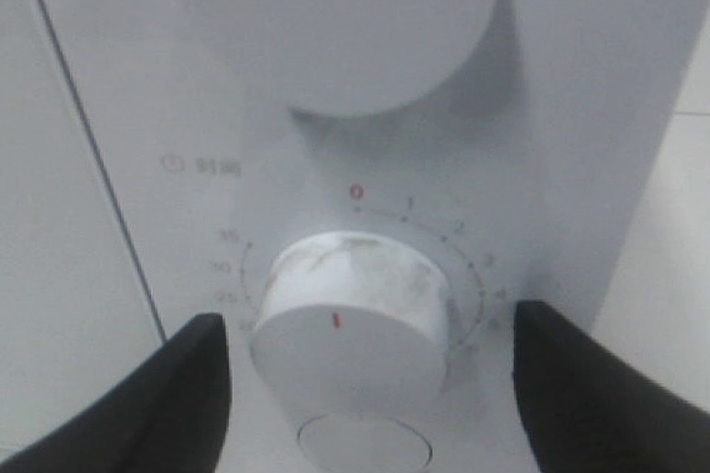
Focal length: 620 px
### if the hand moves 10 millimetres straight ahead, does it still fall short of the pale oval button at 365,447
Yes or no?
yes

